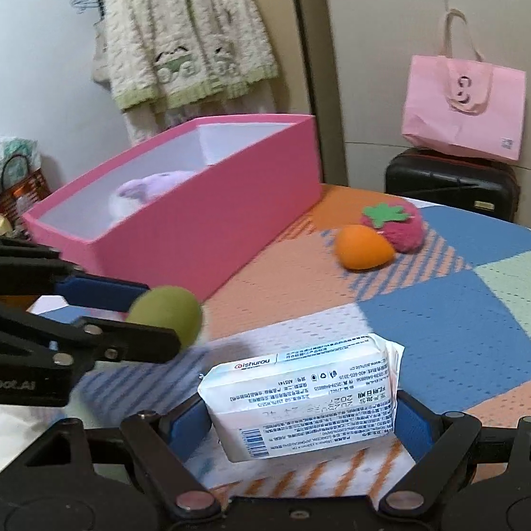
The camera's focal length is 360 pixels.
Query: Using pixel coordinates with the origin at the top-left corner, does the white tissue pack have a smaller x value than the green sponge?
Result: No.
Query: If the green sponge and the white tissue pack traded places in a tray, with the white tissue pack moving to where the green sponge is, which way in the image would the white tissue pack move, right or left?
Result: Left.
